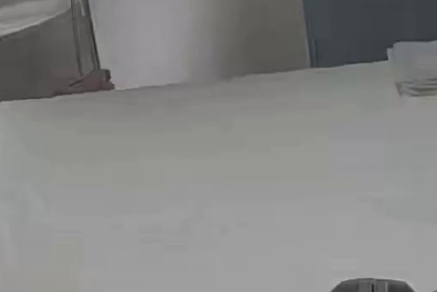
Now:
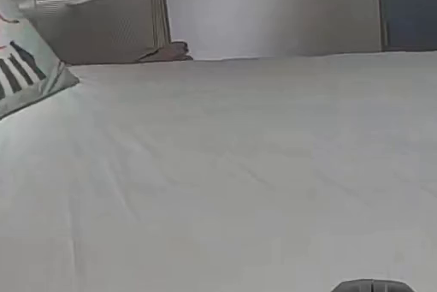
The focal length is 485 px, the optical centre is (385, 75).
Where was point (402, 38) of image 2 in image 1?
[327, 52]
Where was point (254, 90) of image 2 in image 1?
[156, 120]
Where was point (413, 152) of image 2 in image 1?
[297, 180]
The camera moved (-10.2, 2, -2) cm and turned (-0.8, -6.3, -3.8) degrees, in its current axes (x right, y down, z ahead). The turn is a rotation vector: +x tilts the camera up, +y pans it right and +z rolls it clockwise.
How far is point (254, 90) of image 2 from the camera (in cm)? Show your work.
In image 1: (156, 120)
Lens distortion: too large to triangulate
Depth ≈ 105.2 cm
